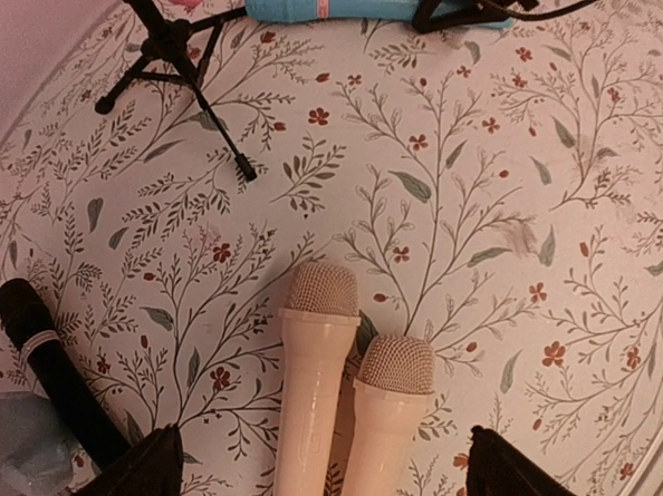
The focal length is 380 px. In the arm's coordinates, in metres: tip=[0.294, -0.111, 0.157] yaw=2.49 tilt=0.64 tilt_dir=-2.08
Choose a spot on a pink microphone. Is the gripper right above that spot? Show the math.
Pink microphone: at (320, 311)
Where the gripper would land: (347, 381)
Gap right in the image ≈ -0.013 m
Gap up in the image ≈ 0.044 m
Image right, in the arm's axes = (cos(yaw), sin(yaw)) = (cos(2.49), sin(2.49)) = (-0.795, 0.606)
Image up, in the arm's axes = (-sin(yaw), cos(yaw)) = (-0.606, -0.795)
Move = gap right · image right + gap up · image up = -0.013 · (-0.795, 0.606) + 0.044 · (-0.606, -0.795) = (-0.016, -0.043) m
Target = tip + move = (0.294, -0.111) + (-0.016, -0.043) = (0.278, -0.154) m
Length of the move = √((-0.016)² + (-0.043)²) = 0.046 m
Lined up (within 0.02 m)? 0.046 ≥ 0.02, so no
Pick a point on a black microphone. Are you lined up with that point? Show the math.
Black microphone: at (26, 317)
Where the gripper would land: (347, 381)
Gap right in the image ≈ -0.257 m
Gap up in the image ≈ 0.035 m
Image right, in the arm's axes = (cos(yaw), sin(yaw)) = (cos(2.49), sin(2.49)) = (-0.795, 0.606)
Image up, in the arm's axes = (-sin(yaw), cos(yaw)) = (-0.606, -0.795)
Move = gap right · image right + gap up · image up = -0.257 · (-0.795, 0.606) + 0.035 · (-0.606, -0.795) = (0.183, -0.184) m
Target = tip + move = (0.294, -0.111) + (0.183, -0.184) = (0.477, -0.295) m
Length of the move = √(0.183² + (-0.184)²) = 0.260 m
Lined up (within 0.02 m)? 0.260 ≥ 0.02, so no
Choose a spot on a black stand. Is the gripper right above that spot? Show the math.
Black stand: at (166, 42)
Where the gripper would land: (347, 381)
Gap right in the image ≈ -0.120 m
Gap up in the image ≈ 0.232 m
Image right, in the arm's axes = (cos(yaw), sin(yaw)) = (cos(2.49), sin(2.49)) = (-0.795, 0.606)
Image up, in the arm's axes = (-sin(yaw), cos(yaw)) = (-0.606, -0.795)
Move = gap right · image right + gap up · image up = -0.120 · (-0.795, 0.606) + 0.232 · (-0.606, -0.795) = (-0.045, -0.257) m
Target = tip + move = (0.294, -0.111) + (-0.045, -0.257) = (0.249, -0.368) m
Length of the move = √((-0.045)² + (-0.257)²) = 0.261 m
Lined up (within 0.02 m)? 0.261 ≥ 0.02, so no
